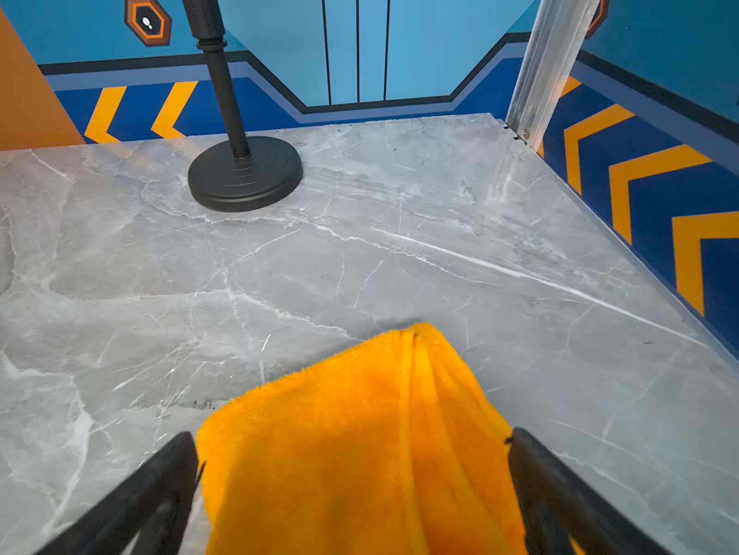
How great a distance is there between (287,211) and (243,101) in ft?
0.638

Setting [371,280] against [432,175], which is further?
[432,175]

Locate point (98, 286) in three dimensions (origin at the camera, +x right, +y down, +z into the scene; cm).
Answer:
(-20.9, 0.6, 22.7)

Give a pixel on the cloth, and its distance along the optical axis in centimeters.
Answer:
(351, 432), 14.8 centimeters

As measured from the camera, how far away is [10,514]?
0.140 meters

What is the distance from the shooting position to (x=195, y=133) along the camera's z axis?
0.395 meters

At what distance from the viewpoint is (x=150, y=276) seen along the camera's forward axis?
0.234m

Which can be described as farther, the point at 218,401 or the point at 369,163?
the point at 369,163

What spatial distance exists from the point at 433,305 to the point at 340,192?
14.8 cm

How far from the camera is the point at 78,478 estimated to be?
0.150m

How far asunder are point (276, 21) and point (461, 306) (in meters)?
0.347

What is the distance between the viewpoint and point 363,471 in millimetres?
141

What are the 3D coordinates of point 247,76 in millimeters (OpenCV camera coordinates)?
(-148, -226, 363)

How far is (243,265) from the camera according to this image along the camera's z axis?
243 millimetres

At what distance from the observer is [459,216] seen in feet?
0.931

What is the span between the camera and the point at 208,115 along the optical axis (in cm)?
38.4

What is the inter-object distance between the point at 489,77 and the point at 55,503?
0.536 metres

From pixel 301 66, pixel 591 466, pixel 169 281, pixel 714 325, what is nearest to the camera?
pixel 591 466
